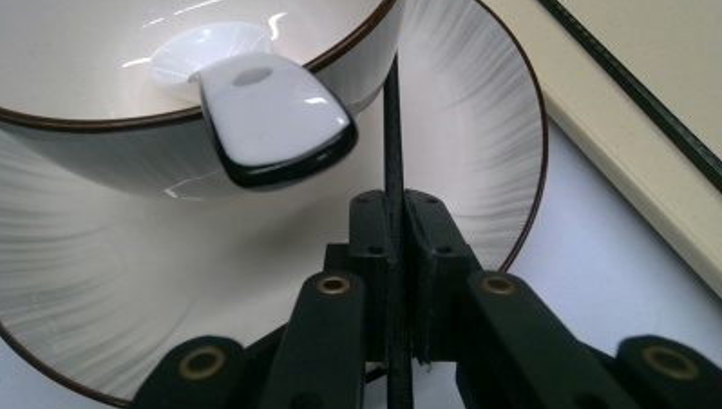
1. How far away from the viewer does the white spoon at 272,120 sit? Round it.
Estimated at 5 centimetres.
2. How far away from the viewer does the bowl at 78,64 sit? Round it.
Estimated at 11 centimetres.
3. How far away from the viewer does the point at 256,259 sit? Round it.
Estimated at 13 centimetres.
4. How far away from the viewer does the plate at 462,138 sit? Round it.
Estimated at 14 centimetres.
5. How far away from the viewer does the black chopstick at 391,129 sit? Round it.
Estimated at 10 centimetres.
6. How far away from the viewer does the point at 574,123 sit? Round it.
Estimated at 15 centimetres.
